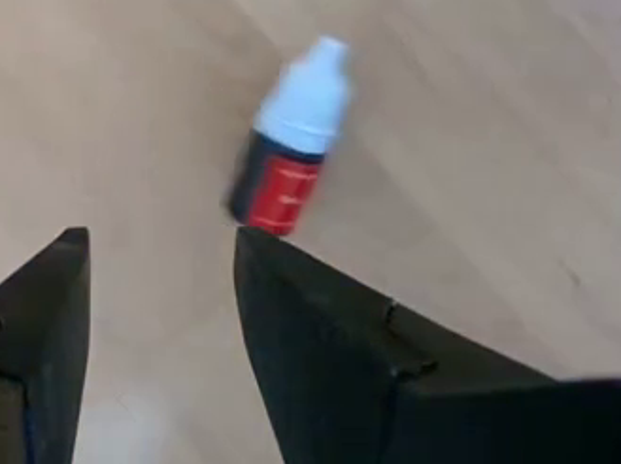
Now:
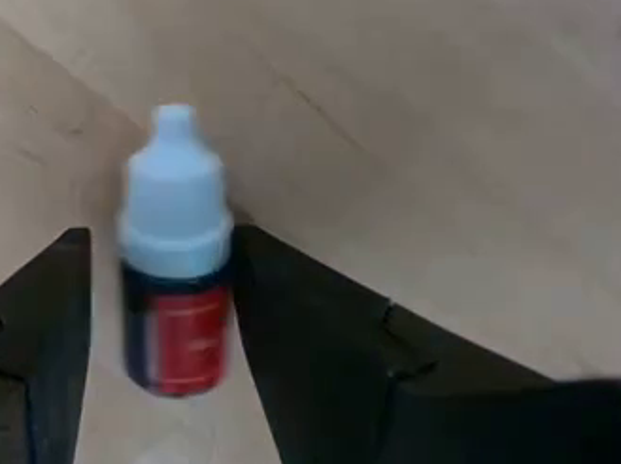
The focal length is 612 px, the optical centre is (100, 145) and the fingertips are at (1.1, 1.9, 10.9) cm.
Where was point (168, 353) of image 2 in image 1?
[265, 199]
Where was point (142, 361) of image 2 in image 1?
[244, 198]
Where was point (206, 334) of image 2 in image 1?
[296, 195]
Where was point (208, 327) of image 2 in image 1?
[299, 190]
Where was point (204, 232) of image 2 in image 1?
[324, 128]
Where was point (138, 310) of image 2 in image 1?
[255, 163]
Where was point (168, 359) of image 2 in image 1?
[263, 202]
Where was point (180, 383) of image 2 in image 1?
[263, 222]
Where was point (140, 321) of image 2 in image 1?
[253, 171]
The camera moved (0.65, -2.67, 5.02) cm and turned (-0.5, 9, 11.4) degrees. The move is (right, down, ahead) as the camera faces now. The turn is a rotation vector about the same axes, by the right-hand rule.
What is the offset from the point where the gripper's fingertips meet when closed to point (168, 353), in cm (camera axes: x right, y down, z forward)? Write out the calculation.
Same point in image 1: (265, 199)
Lens distortion: small
Corrected for the turn = (265, 199) rotated by (0.5, -9, -11.4) degrees = (172, 169)
Parallax in y = 169 - 353 = -184 px
Pixels from centre = 169 - 145 = 24 px
Depth = (focal length * move down - pixels from centre * move ahead) / parallax = (612 * (-2.67) - 24 * 5.02) / (-184) = (-1634.04 - 120.48) / (-184) = -1754.52 / (-184) = 9.5 cm
Right of the camera = (x - centre x) * depth / focal length = (168 - 100) * 9.5 / 612 = 1.1 cm
Down from the camera = (y - centre y) * depth / focal length = (353 - 145) * 9.5 / 612 = 3.2 cm
From the fingertips = (right, down, depth) - fingertips = (1.1, 3.2, 9.5) - (1.1, 1.9, 10.9) = (0.0, 1.3, -1.4) cm
Between the fingers? yes
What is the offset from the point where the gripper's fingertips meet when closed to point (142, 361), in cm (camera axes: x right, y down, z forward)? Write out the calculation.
Same point in image 1: (244, 198)
Lens distortion: small
Corrected for the turn = (244, 198) rotated by (0.5, -9, -11.4) degrees = (153, 172)
Parallax in y = 172 - 361 = -189 px
Pixels from centre = 172 - 145 = 27 px
Depth = (focal length * move down - pixels from centre * move ahead) / parallax = (612 * (-2.67) - 27 * 5.02) / (-189) = (-1634.04 - 135.54) / (-189) = -1769.58 / (-189) = 9.4 cm
Right of the camera = (x - centre x) * depth / focal length = (142 - 100) * 9.4 / 612 = 0.6 cm
Down from the camera = (y - centre y) * depth / focal length = (361 - 145) * 9.4 / 612 = 3.3 cm
From the fingertips = (right, down, depth) - fingertips = (0.6, 3.3, 9.4) - (1.1, 1.9, 10.9) = (-0.5, 1.4, -1.5) cm
Between the fingers? yes
